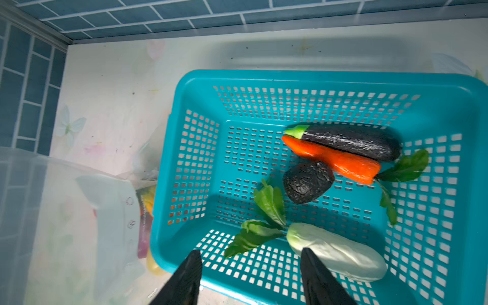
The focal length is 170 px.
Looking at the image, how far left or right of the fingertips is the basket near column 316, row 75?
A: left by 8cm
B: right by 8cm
B

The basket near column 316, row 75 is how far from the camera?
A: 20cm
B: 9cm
A

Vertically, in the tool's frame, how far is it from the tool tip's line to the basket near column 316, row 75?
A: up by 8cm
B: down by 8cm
A

